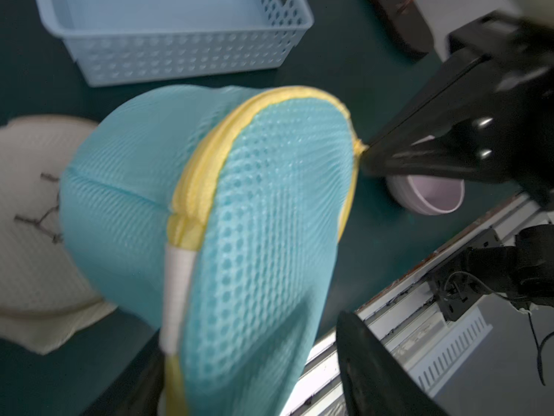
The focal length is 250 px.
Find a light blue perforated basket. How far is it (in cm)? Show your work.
Position in the image: (184, 29)
Edge pixels: (45, 27), (309, 27)
Size in the image = 309 - 45 = 264 px
Actual size: about 28.0 cm
Distance from the camera = focal length * actual size / size in the image = 250 * 28.0 / 264 = 26.5 cm
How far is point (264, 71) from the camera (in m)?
0.392
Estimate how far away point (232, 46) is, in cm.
31.1
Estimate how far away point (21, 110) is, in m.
0.263
